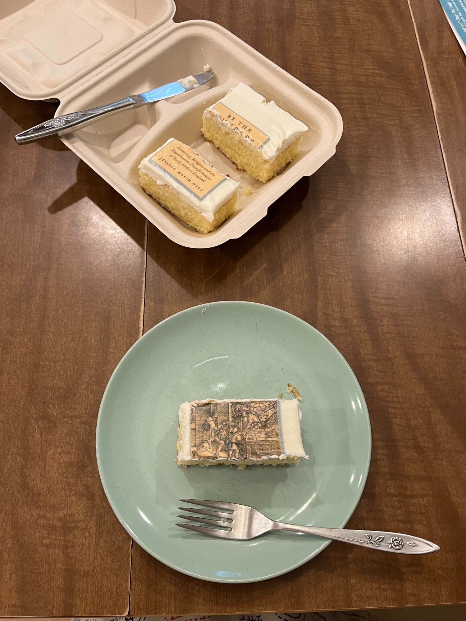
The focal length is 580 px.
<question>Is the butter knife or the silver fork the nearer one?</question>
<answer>silver fork</answer>
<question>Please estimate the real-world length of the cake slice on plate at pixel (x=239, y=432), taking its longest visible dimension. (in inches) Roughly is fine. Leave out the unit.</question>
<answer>3</answer>
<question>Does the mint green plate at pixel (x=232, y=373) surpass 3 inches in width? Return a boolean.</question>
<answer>True</answer>
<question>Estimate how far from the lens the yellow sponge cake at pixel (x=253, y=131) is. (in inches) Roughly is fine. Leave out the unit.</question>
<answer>19</answer>
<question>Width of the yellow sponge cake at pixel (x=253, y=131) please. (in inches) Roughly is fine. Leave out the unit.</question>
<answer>3</answer>
